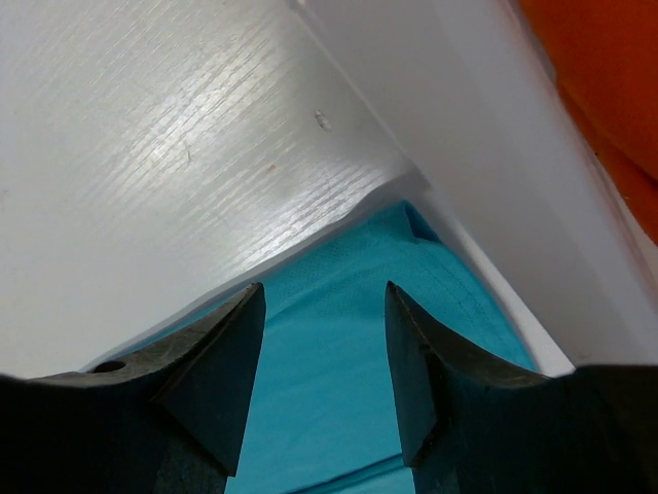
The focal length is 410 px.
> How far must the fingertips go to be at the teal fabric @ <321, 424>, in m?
0.150 metres
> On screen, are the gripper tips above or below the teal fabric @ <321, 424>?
above
